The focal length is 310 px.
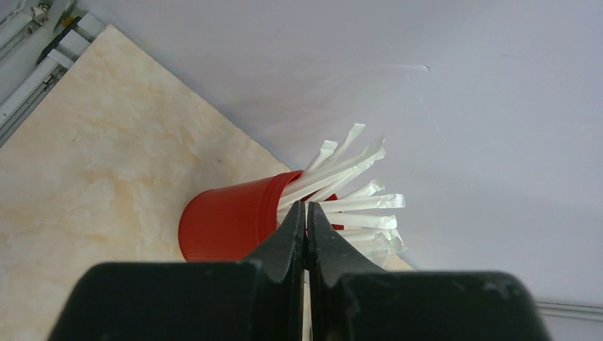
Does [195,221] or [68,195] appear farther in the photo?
[195,221]

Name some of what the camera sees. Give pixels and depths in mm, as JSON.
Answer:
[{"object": "red cup", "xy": [227, 224], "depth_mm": 295}]

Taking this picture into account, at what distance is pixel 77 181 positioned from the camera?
0.913ft

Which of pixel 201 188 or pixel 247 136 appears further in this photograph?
pixel 247 136

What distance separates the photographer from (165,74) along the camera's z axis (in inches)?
14.31

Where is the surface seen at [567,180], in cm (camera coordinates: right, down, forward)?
(34.9, 1.4, 40.6)

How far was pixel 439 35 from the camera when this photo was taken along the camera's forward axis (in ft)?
0.891

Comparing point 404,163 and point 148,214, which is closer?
point 148,214

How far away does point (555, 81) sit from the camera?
287 millimetres

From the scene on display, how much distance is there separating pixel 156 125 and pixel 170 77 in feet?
0.219

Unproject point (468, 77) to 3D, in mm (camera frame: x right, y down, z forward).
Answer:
(161, -93, 302)

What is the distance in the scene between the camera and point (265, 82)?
365 mm

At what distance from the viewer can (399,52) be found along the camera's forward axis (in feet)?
0.966

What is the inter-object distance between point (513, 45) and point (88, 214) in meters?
0.411

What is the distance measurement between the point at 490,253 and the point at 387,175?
0.370m

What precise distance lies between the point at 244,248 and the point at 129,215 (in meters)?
0.128

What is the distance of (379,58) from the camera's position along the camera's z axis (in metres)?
0.305

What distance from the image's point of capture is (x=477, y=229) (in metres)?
0.579
